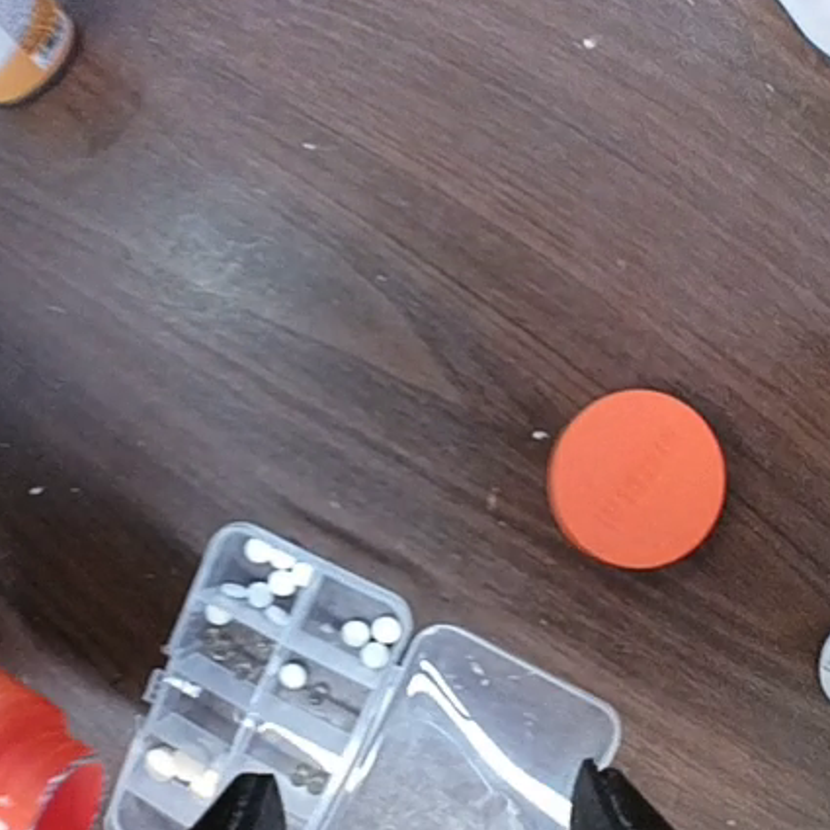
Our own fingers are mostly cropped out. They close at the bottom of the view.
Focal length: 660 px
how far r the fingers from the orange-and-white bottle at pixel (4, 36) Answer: 29.8 centimeters.
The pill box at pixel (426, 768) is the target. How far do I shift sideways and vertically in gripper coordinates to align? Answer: Right 0.2 centimeters, down 8.6 centimeters.
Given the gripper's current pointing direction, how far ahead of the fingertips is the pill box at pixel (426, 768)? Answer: 7.7 centimeters.
